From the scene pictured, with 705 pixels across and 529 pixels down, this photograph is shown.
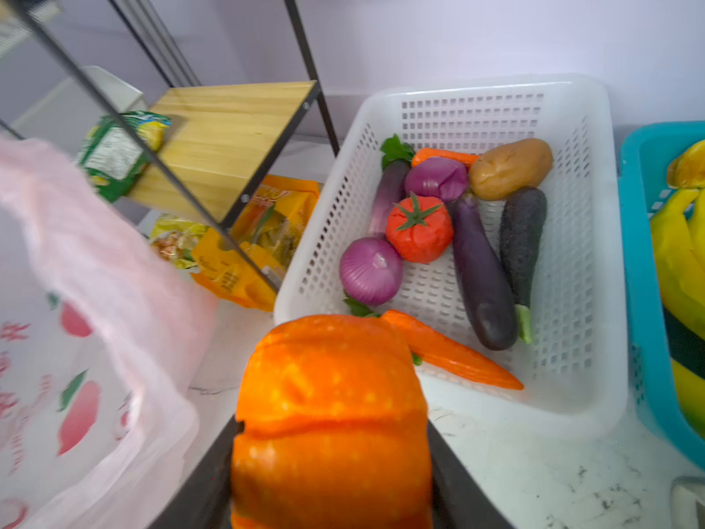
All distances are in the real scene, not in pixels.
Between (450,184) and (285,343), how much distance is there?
0.333 m

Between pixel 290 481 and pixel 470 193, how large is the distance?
375mm

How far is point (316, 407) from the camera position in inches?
2.64

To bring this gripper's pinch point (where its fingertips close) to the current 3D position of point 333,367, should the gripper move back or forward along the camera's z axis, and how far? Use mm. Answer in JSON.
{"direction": "back", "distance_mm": 22}

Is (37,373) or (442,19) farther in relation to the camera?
(442,19)

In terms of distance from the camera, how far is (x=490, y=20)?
337mm

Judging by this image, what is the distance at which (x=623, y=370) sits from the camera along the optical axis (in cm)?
20.5

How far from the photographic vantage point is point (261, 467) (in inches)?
2.50

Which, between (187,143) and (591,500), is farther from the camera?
(187,143)

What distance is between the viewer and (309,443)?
0.064 m

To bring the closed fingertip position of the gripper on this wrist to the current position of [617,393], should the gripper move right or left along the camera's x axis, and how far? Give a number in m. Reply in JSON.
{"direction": "right", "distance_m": 0.172}

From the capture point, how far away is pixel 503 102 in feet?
1.215

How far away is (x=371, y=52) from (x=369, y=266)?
0.984ft

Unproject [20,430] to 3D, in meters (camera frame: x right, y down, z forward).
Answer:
(-0.248, 0.116, 0.202)

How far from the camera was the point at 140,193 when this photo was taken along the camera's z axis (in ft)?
1.044

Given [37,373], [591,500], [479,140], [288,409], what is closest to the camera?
[288,409]

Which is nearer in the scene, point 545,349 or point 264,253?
point 545,349

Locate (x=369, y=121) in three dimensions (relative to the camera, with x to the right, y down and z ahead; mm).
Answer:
(21, -184, 404)

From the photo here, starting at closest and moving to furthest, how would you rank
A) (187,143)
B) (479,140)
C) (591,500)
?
1. (591,500)
2. (187,143)
3. (479,140)

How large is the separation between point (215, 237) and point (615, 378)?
418 millimetres

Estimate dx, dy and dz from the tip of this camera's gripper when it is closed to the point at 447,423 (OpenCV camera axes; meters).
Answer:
(0.101, 0.097, 0.208)

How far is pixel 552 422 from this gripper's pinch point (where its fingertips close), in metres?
0.177

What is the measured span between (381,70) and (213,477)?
489 mm

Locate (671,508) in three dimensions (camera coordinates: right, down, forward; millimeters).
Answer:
(236, 170, 249)

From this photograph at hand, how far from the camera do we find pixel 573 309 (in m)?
0.260

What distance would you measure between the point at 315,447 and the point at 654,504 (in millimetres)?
329

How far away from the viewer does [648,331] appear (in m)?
0.213
